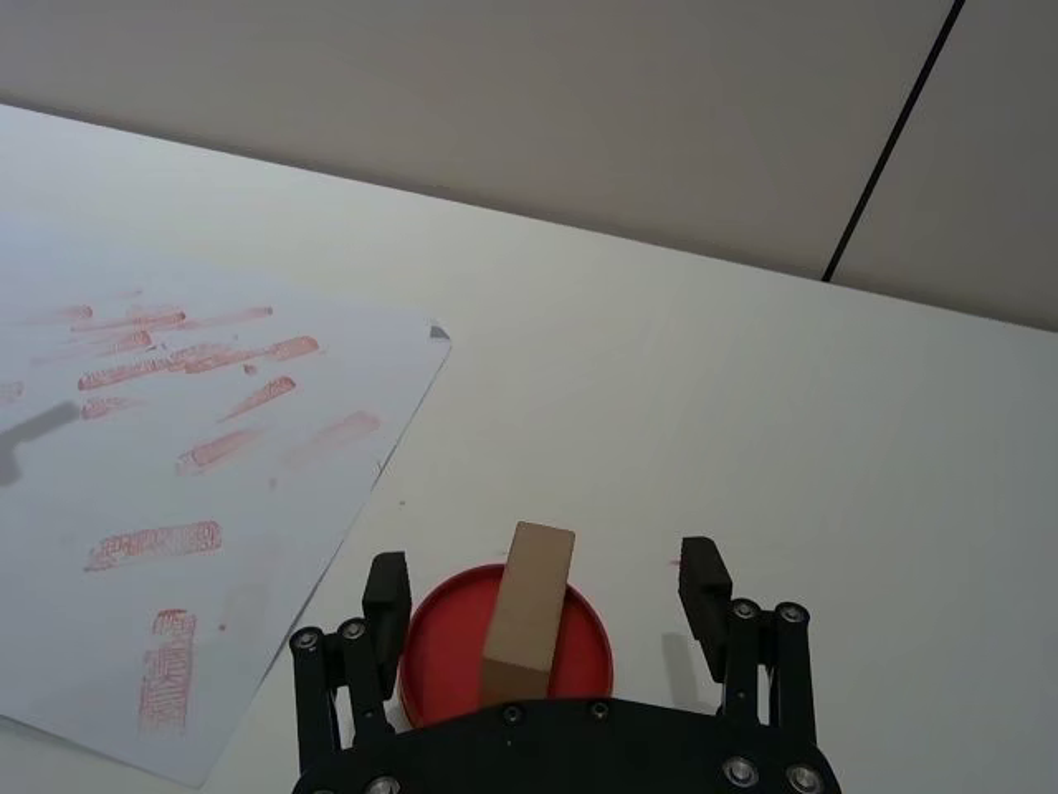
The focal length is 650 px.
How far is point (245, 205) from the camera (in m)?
0.385
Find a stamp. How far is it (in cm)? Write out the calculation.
Position in the image: (529, 611)
Edges: (493, 611), (560, 623)
Size in pixels = sqrt((560 - 493)**2 + (623 - 611)**2) = 68 px
True size ~ 1.9 cm
Distance = focal length * true size / size in pixels = 650 * 1.9 / 68 = 18.2 cm
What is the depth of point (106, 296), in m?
0.318
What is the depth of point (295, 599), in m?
0.232
